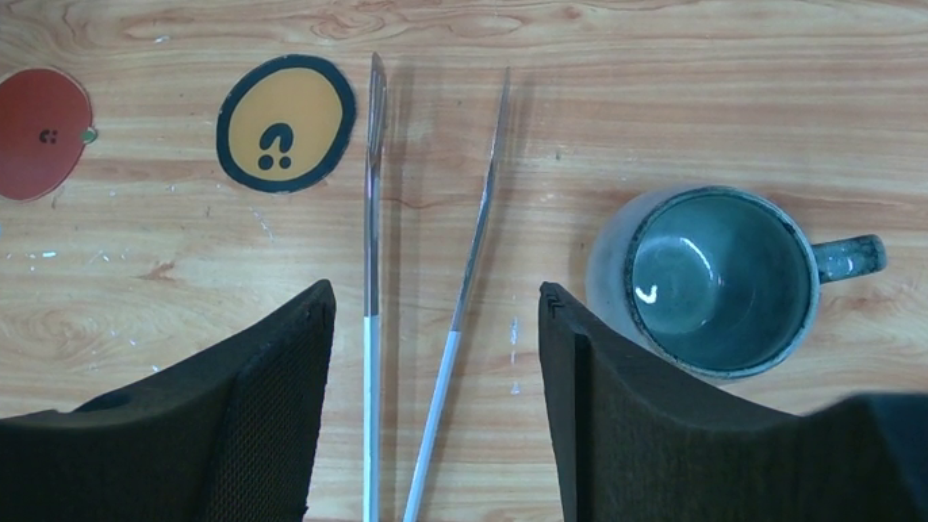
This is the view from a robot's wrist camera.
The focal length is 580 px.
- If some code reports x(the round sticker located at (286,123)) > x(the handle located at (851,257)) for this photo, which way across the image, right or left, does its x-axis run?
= left
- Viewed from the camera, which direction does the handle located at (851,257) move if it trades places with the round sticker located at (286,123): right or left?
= left
